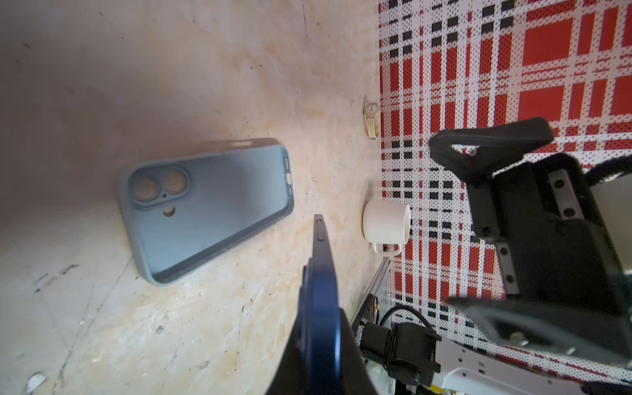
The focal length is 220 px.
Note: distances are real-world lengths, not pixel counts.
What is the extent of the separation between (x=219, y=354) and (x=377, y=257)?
48.6 centimetres

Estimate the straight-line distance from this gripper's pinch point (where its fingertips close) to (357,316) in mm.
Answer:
436

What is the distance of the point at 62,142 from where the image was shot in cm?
10.7

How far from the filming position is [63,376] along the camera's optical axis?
0.110 meters

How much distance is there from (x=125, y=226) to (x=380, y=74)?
2.157ft

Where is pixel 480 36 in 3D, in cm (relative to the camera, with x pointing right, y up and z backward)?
(36.0, 33.6, -50.3)

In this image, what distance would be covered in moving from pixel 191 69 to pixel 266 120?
7.7 cm

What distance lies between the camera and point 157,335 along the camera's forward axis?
0.479 ft

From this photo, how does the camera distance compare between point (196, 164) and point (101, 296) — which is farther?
point (196, 164)

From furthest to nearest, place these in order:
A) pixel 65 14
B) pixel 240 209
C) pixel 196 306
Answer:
1. pixel 240 209
2. pixel 196 306
3. pixel 65 14

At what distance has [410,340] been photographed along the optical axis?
397 millimetres

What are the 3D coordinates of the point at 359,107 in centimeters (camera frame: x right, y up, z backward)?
(7.8, 16.4, -44.7)

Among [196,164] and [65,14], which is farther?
[196,164]

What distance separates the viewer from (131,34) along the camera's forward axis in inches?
5.05

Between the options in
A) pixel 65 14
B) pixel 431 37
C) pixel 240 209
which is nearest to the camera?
pixel 65 14

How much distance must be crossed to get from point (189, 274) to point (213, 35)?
0.169m

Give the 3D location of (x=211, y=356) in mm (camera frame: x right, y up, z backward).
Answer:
(-89, -123, -181)

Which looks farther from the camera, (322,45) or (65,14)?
(322,45)

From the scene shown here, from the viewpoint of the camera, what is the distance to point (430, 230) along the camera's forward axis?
654mm

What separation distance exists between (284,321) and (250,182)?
16.2cm

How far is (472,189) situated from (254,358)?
0.847ft

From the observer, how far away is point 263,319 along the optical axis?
0.757 feet

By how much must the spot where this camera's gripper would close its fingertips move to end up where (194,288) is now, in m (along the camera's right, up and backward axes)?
(-0.094, -0.015, -0.073)

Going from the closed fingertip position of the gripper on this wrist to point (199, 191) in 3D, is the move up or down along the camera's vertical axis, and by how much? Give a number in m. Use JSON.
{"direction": "up", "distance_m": 0.054}

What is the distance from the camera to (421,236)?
67.1 cm

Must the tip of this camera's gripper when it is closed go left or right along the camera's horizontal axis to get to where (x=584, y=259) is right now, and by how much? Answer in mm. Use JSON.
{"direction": "right", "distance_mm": 156}

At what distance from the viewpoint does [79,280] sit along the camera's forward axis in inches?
4.48
